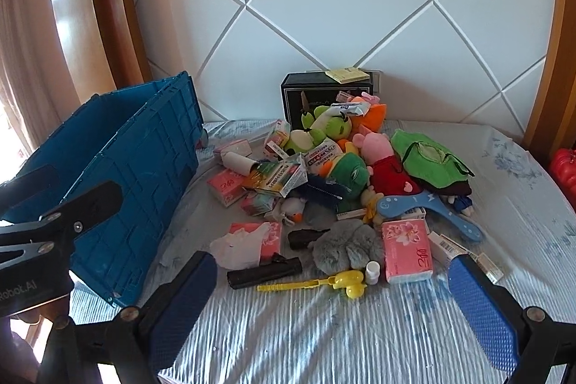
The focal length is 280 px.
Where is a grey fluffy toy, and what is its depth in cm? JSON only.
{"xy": [352, 243], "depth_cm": 51.6}
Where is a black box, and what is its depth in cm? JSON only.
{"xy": [321, 89], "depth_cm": 81.2}
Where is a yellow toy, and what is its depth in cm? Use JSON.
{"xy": [352, 280], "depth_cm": 48.5}
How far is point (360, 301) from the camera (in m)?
0.488
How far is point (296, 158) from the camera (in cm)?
66.0
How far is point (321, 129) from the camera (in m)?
0.720
